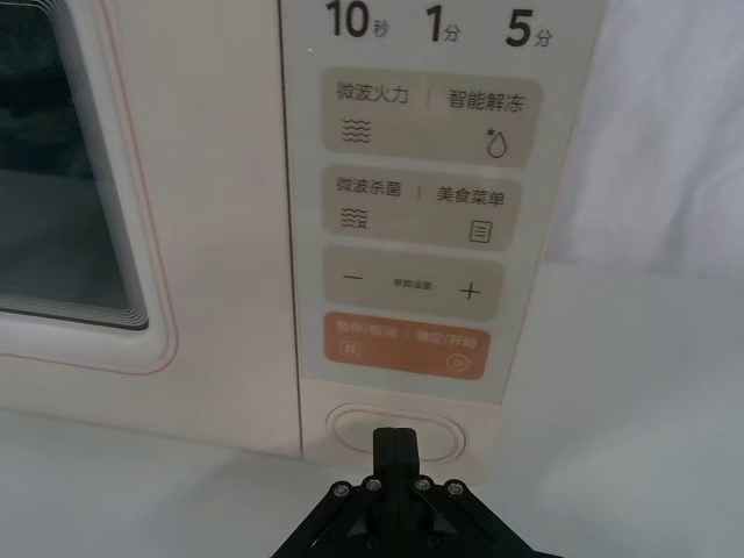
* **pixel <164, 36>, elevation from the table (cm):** 18.3
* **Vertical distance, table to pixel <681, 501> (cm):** 0.0
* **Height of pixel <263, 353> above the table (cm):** 7.4
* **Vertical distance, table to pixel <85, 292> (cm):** 8.7
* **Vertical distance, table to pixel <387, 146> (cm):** 15.9
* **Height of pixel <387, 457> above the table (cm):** 8.1
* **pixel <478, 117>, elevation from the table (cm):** 16.9
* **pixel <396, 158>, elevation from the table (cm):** 15.6
